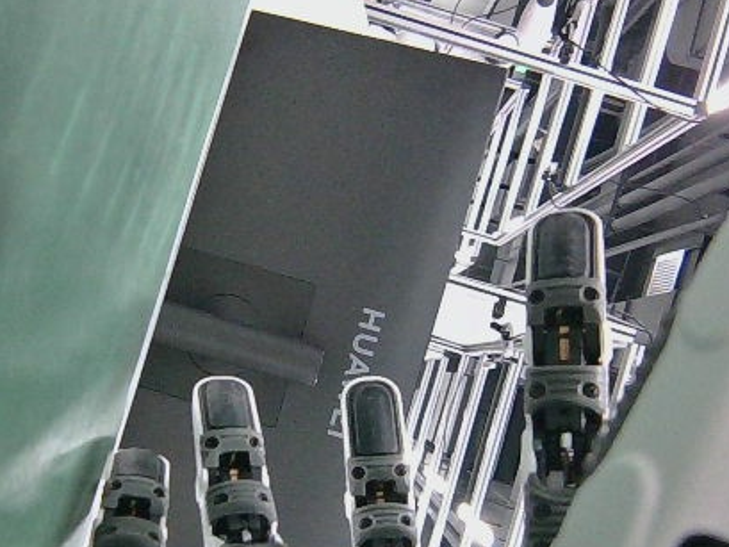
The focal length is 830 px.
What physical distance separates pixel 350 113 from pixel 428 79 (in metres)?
0.068

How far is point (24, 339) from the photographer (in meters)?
0.126

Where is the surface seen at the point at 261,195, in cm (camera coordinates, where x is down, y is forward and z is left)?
(-6.5, 68.7, 8.6)

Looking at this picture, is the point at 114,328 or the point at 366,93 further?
the point at 366,93

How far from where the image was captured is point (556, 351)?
0.646ft

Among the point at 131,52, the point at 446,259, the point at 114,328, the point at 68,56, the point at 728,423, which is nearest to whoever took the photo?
the point at 728,423

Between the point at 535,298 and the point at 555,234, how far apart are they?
1.6 cm

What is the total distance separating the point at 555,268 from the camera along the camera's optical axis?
20.3 cm

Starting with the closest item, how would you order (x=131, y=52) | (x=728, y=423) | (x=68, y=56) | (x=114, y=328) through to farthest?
(x=728, y=423) < (x=68, y=56) < (x=131, y=52) < (x=114, y=328)

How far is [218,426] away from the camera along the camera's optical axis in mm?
213

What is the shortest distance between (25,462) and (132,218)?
0.057 metres

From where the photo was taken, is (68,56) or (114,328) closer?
(68,56)

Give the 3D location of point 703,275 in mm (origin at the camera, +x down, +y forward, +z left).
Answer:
(0, 80, -32)

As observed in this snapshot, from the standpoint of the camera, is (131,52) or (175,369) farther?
(175,369)

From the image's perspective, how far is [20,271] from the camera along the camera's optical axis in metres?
0.116

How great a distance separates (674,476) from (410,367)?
23.44 inches

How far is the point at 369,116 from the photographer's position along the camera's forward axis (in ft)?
2.258

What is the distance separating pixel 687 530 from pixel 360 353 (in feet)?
1.963

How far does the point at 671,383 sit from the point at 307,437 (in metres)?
0.603

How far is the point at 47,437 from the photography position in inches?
6.14

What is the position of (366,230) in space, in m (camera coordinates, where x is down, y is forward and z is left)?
(-0.034, 0.677, -0.001)

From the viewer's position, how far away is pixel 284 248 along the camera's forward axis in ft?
2.232

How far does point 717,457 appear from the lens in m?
0.072
